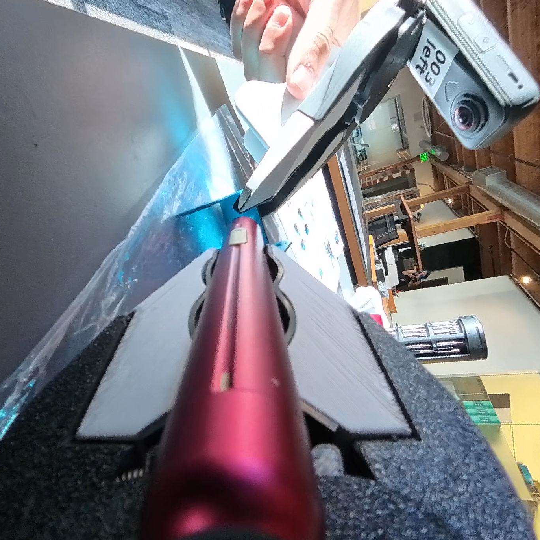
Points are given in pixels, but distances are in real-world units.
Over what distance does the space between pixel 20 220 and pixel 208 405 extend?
0.09 m

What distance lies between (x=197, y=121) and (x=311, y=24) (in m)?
0.09

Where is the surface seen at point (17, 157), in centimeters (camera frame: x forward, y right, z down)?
(9.6, -8.1, -3.6)

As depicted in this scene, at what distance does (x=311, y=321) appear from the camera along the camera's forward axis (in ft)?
0.30

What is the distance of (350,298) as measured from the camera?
704 millimetres

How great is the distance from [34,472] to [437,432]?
3.01 inches

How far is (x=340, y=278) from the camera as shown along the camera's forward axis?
63.4 cm

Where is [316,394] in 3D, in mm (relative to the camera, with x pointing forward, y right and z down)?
(71, 10, 28)

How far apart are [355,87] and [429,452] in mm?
195

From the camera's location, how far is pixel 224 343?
0.07m

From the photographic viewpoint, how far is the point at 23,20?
0.11m

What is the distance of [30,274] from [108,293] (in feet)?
0.09

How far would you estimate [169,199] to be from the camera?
0.547 feet

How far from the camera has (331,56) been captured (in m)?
0.19

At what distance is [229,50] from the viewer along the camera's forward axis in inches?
103.56

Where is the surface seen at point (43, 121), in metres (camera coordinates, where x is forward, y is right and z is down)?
(0.108, -0.080, -0.052)

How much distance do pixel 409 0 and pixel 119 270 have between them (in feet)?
0.71

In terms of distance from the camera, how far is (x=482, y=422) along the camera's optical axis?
14.480 ft
